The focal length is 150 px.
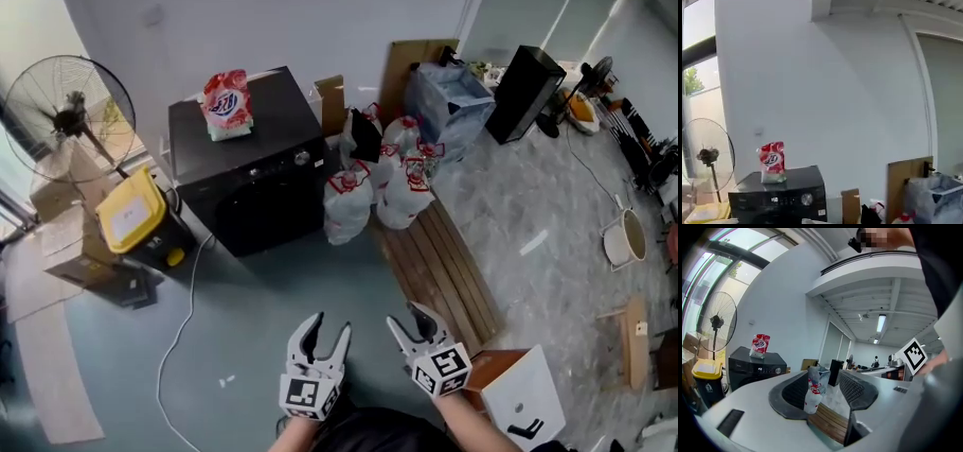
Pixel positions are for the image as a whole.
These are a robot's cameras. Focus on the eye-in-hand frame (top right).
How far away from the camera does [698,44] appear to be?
1787mm

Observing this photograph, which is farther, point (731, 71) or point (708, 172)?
point (731, 71)

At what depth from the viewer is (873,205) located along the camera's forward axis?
1279 millimetres

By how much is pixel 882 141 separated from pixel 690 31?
3.307m

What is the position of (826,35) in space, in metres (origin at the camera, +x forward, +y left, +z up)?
(1.713, -0.086, 0.848)

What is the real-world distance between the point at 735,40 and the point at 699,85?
953 mm

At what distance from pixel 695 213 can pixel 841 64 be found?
2.093m

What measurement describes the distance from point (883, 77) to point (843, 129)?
737 millimetres

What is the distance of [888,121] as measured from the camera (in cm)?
168.0

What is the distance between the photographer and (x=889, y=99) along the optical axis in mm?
1713

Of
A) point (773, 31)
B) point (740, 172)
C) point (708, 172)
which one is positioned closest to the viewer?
point (708, 172)

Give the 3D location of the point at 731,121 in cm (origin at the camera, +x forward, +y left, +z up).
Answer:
(144.6, 99.0, -6.7)

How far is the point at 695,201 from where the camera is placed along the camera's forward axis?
1061 millimetres

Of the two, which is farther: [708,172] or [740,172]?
[740,172]

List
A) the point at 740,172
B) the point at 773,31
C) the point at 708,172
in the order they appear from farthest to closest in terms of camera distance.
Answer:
the point at 773,31 > the point at 740,172 > the point at 708,172

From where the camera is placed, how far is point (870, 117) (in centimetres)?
165.3

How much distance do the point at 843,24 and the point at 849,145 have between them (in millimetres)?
1355

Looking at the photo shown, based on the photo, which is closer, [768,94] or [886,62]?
[768,94]

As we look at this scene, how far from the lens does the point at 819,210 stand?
72.4 centimetres

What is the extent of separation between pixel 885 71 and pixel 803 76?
2.989ft

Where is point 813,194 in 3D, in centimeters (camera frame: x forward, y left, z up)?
(73.3, 2.7, -44.0)

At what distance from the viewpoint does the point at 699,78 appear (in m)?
1.797

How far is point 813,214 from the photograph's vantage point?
0.714 m
